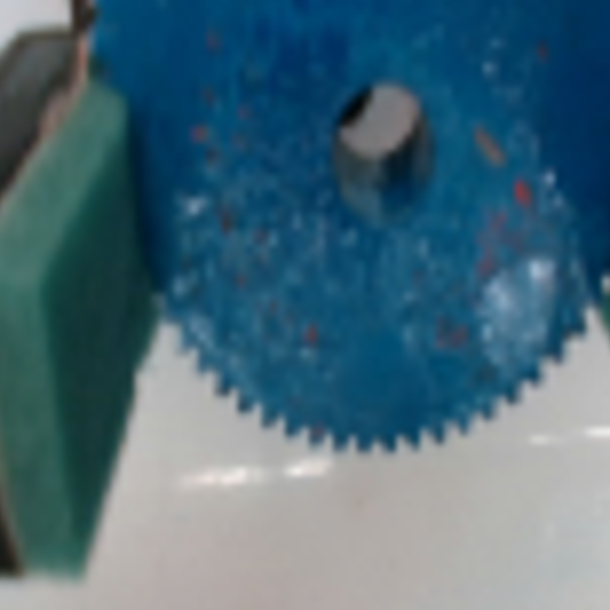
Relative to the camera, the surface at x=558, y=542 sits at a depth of 34 cm.
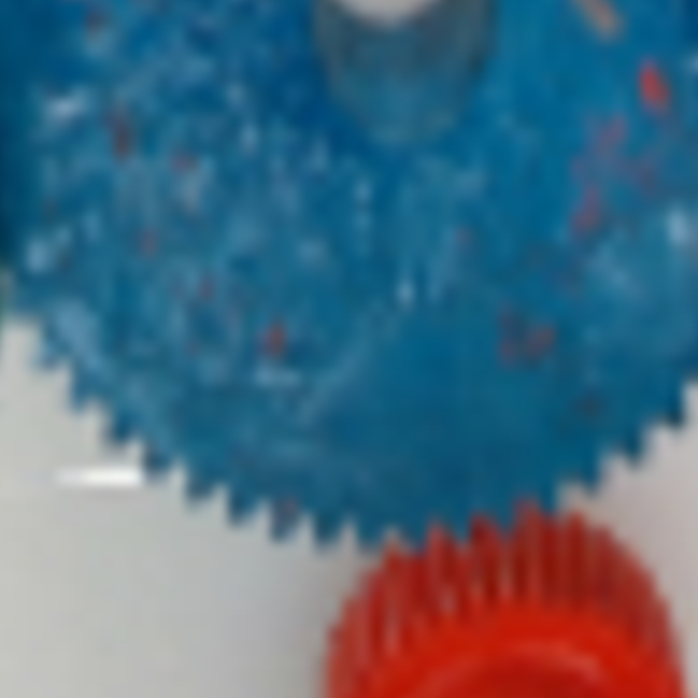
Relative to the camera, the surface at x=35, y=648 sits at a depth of 33 cm.
